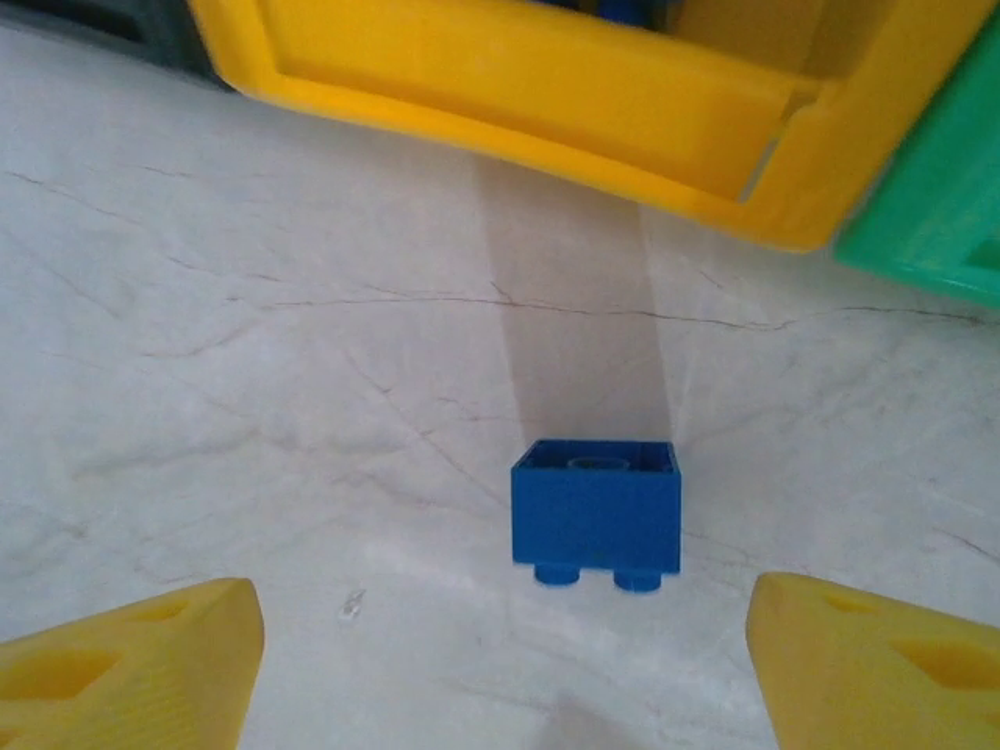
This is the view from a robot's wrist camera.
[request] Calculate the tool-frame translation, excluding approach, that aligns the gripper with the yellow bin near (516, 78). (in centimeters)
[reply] It's 0.2 centimeters to the right and 7.2 centimeters up in the gripper's frame.
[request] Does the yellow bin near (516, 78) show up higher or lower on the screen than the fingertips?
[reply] The yellow bin near (516, 78) is higher in the picture.
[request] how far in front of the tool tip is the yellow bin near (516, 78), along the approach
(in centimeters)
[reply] Around 4.2 centimeters to go.
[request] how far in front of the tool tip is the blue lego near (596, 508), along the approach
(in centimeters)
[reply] Around 2.4 centimeters to go.
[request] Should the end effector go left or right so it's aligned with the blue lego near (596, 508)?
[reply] Easy: right.
